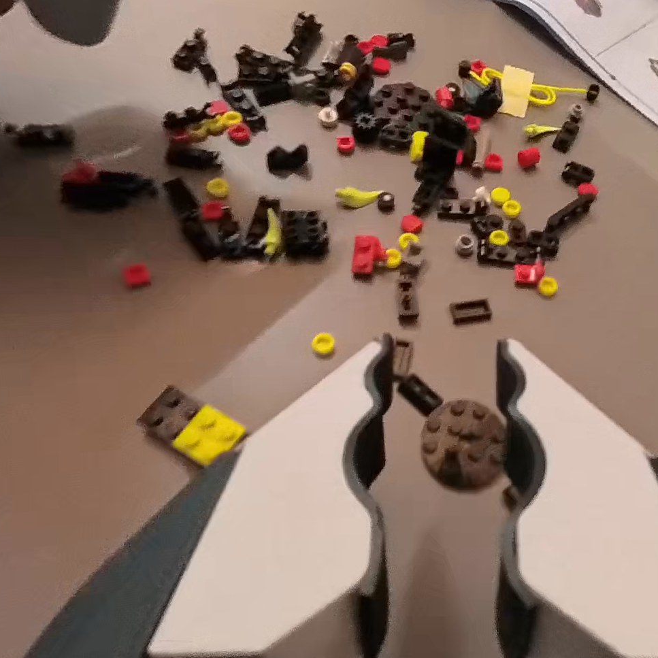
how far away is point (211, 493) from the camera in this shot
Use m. 0.089 metres
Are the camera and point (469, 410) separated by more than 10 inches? no
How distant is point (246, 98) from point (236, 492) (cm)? 22.5 centimetres
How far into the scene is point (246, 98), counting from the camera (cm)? 27.3 centimetres
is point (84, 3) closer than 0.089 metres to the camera no
